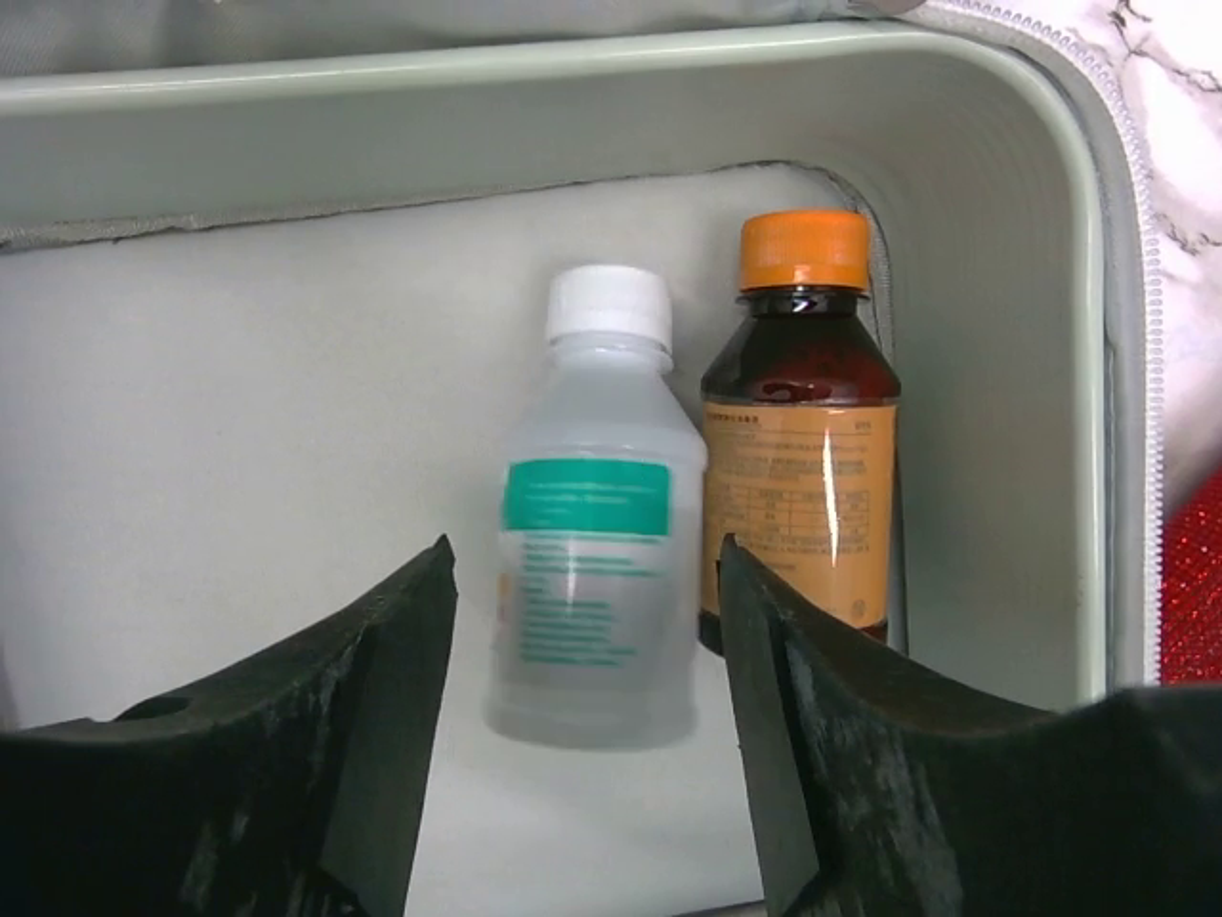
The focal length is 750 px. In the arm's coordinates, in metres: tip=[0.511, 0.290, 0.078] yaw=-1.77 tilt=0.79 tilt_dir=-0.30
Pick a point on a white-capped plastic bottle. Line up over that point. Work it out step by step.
White-capped plastic bottle: pixel (604, 478)
Going straight down, the gripper lands at: (583, 556)
Gap right in the picture ~ 0.004 m
Gap up in the picture ~ 0.015 m
Picture right, in the arm's axes = (cos(yaw), sin(yaw)) = (cos(-1.77), sin(-1.77)) = (-0.198, -0.980)
Picture up, in the arm's axes = (-sin(yaw), cos(yaw)) = (0.980, -0.198)
Move = gap right * picture right + gap up * picture up = 0.004 * (-0.198, -0.980) + 0.015 * (0.980, -0.198) = (0.014, -0.007) m
Target = tip + move = (0.511, 0.290) + (0.014, -0.007) = (0.525, 0.283) m
Length of the move = sqrt(0.014**2 + (-0.007)**2) = 0.016 m
Lined up before the move (within 0.02 m)? 0.016 < 0.02, so yes
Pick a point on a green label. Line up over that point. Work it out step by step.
Green label: pixel (554, 495)
Going straight down, the gripper lands at: (583, 556)
Gap right in the picture ~ -0.006 m
Gap up in the picture ~ 0.012 m
Picture right, in the arm's axes = (cos(yaw), sin(yaw)) = (cos(-1.77), sin(-1.77)) = (-0.198, -0.980)
Picture up, in the arm's axes = (-sin(yaw), cos(yaw)) = (0.980, -0.198)
Move = gap right * picture right + gap up * picture up = -0.006 * (-0.198, -0.980) + 0.012 * (0.980, -0.198) = (0.013, 0.004) m
Target = tip + move = (0.511, 0.290) + (0.013, 0.004) = (0.524, 0.294) m
Length of the move = sqrt(0.013**2 + 0.004**2) = 0.014 m
Lined up before the move (within 0.02 m)? 0.014 < 0.02, so yes
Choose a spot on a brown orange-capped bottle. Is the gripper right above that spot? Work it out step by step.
Brown orange-capped bottle: pixel (799, 390)
Going straight down, the gripper lands at: (583, 556)
Gap right in the picture ~ 0.045 m
Gap up in the picture ~ 0.034 m
Picture right, in the arm's axes = (cos(yaw), sin(yaw)) = (cos(-1.77), sin(-1.77)) = (-0.198, -0.980)
Picture up, in the arm's axes = (-sin(yaw), cos(yaw)) = (0.980, -0.198)
Move = gap right * picture right + gap up * picture up = 0.045 * (-0.198, -0.980) + 0.034 * (0.980, -0.198) = (0.024, -0.051) m
Target = tip + move = (0.511, 0.290) + (0.024, -0.051) = (0.535, 0.239) m
Length of the move = sqrt(0.024**2 + (-0.051)**2) = 0.056 m
Lined up (within 0.02 m)? 0.056 >= 0.02, so no
